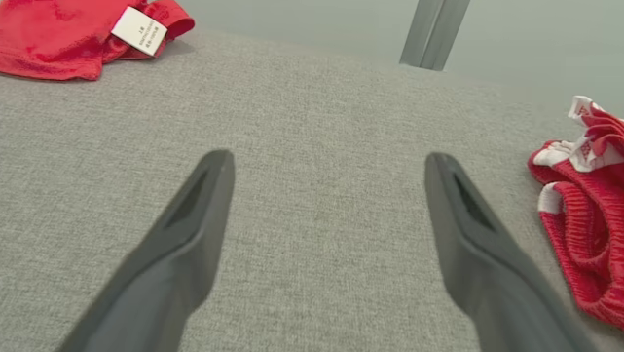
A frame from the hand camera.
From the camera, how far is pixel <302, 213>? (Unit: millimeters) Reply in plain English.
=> The distance between the lens and pixel <302, 213> is 252 millimeters.
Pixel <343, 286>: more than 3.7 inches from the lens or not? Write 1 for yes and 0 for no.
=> 1
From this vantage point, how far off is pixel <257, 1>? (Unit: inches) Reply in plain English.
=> Measured from the camera, pixel <257, 1> is 27.5 inches away.
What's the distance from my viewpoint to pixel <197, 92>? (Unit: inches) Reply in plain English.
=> The range from the camera to pixel <197, 92> is 12.8 inches.
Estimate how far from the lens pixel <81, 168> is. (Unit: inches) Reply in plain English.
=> Measured from the camera, pixel <81, 168> is 9.8 inches away.
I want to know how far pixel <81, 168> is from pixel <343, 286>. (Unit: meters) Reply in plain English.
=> The segment joining pixel <81, 168> and pixel <343, 286> has a length of 0.149 meters.
